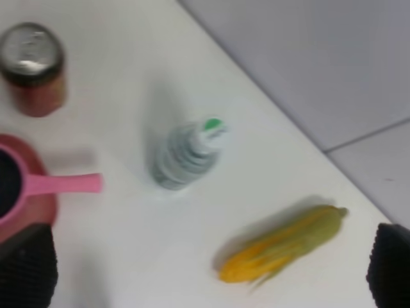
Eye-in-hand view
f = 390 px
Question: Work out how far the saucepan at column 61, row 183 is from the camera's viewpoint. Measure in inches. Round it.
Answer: 14 in.

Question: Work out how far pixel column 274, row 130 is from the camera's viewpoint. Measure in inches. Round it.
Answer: 22 in.

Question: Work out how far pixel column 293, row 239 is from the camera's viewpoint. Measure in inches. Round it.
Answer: 20 in.

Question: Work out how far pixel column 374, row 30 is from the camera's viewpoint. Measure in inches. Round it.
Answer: 15 in.

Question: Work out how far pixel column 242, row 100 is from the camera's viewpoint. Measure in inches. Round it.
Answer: 22 in.

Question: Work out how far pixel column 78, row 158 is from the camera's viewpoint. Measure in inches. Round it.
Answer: 19 in.

